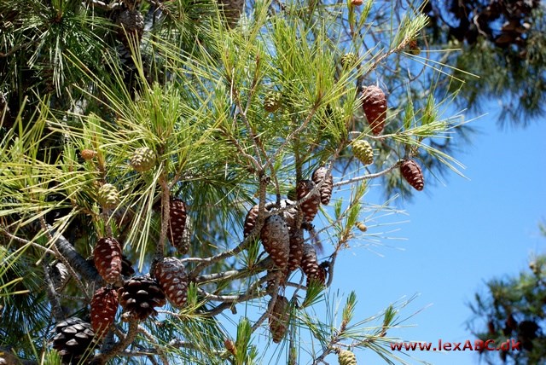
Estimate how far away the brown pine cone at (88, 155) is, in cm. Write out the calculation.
Endpoints: (80, 154), (96, 154)
Physical span ≈ 2.2 cm
Span in the image = 96 - 80 = 16 px
Focal length ≈ 1240 px
Distance = focal length * physical span / span in the image = 1240 * 2.2 / 16 = 170.5 cm
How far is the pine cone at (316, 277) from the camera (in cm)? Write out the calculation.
Endpoints: (319, 265), (319, 284)
Physical span ≈ 2.9 cm
Span in the image = 284 - 265 = 19 px
Distance = focal length * physical span / span in the image = 1240 * 2.9 / 19 = 189.3 cm
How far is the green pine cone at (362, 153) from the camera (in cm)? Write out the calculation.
Endpoints: (363, 139), (363, 164)
Physical span ≈ 3.6 cm
Span in the image = 164 - 139 = 25 px
Distance = focal length * physical span / span in the image = 1240 * 3.6 / 25 = 178.6 cm
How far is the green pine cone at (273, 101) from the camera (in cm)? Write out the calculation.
Endpoints: (272, 91), (272, 112)
Physical span ≈ 3.0 cm
Span in the image = 112 - 91 = 21 px
Distance = focal length * physical span / span in the image = 1240 * 3.0 / 21 = 177.1 cm
